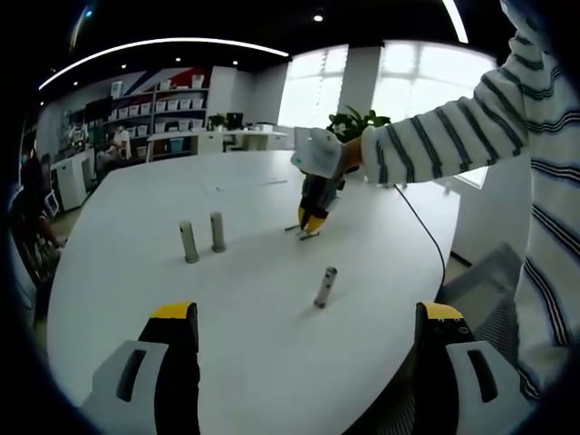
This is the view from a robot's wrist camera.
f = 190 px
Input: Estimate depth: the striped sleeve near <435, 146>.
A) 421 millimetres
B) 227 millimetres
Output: B)
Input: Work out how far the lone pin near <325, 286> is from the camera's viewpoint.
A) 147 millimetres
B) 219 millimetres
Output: B)
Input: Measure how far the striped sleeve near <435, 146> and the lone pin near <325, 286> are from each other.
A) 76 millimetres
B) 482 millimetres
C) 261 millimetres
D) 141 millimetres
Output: C)
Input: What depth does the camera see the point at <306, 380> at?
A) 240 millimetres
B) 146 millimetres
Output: B)
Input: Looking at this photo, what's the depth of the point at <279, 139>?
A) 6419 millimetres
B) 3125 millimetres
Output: B)
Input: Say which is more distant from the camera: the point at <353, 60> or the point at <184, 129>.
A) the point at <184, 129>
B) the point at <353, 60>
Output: A)
